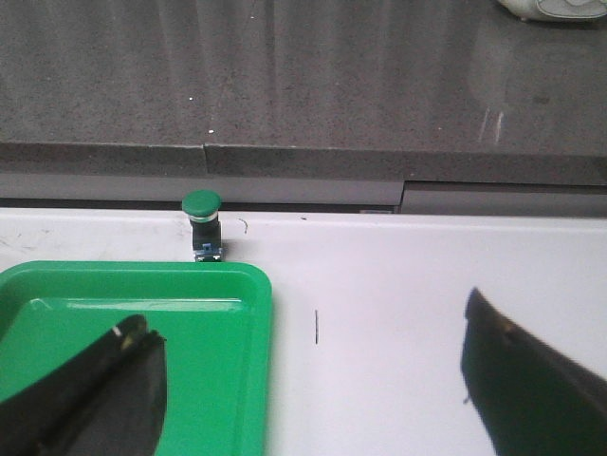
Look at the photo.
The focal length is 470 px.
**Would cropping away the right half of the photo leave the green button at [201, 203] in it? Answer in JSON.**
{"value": "yes"}

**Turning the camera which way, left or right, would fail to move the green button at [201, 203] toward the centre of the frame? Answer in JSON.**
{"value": "right"}

